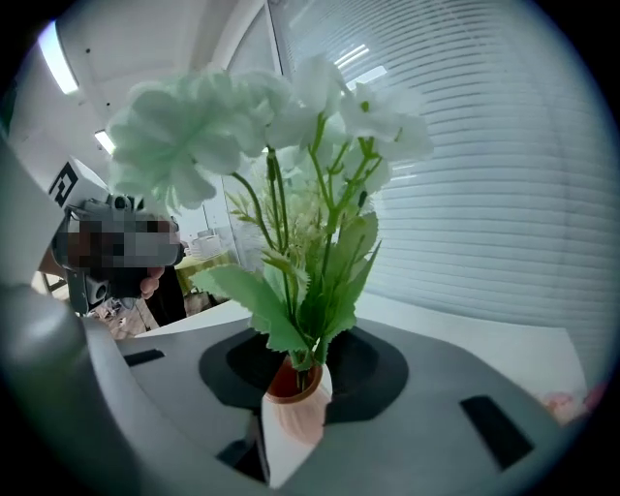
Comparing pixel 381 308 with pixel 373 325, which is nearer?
pixel 373 325

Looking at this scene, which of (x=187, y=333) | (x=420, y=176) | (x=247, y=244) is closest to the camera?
(x=420, y=176)

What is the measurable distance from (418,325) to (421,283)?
0.099 m

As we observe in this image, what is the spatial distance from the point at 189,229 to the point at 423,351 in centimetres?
361.8

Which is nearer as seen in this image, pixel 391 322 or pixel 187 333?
pixel 391 322

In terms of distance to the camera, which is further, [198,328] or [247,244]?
[247,244]

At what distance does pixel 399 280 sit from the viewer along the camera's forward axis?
1.033 feet

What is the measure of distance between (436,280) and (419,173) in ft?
0.726

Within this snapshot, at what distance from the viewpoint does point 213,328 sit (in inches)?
11.89

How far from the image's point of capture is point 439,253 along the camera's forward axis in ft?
0.777

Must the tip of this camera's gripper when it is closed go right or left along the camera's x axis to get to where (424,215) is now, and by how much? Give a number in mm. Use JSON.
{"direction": "right", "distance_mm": 234}

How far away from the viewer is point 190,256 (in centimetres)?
138.7

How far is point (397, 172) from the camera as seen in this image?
10.23 inches

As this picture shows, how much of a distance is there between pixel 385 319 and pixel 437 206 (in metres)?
0.241

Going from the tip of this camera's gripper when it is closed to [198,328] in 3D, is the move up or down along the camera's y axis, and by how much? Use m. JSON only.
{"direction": "down", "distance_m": 0.173}

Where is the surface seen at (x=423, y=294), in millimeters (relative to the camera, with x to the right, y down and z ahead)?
(259, 115, 274)

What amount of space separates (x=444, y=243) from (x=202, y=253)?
185.0 cm

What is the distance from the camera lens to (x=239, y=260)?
4.613 feet

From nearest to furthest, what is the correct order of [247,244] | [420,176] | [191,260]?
[420,176] → [247,244] → [191,260]

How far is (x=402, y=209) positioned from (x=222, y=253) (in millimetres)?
1764

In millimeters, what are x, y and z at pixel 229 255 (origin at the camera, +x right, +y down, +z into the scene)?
(-956, 138, 1606)

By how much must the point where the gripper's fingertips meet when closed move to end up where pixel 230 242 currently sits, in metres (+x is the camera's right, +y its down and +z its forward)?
(-0.871, -0.064, 1.391)

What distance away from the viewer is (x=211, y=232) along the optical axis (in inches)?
93.41

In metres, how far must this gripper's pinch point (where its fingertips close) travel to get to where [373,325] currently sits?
0.218

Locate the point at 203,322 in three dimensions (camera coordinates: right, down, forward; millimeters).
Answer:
(-295, 219, 328)

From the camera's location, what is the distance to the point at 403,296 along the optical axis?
31.2cm

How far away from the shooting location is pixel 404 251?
29.4 centimetres
